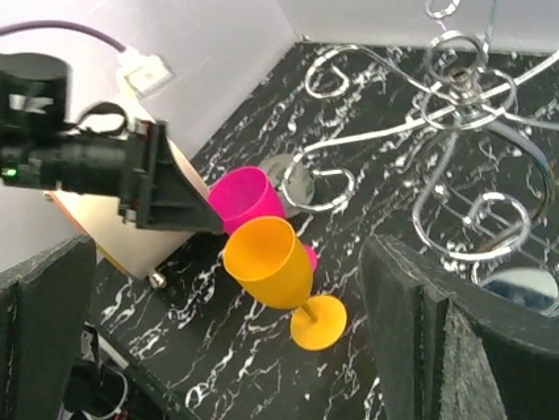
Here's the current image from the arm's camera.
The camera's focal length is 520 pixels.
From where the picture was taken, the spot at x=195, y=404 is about 65.8 centimeters away.
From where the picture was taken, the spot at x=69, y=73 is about 41.9 centimeters away.
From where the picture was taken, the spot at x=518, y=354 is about 6.7 centimeters away.
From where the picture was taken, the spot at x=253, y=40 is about 108.3 centimeters away.
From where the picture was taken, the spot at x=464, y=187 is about 68.6 centimeters away.
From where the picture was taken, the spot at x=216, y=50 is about 102.6 centimeters away.
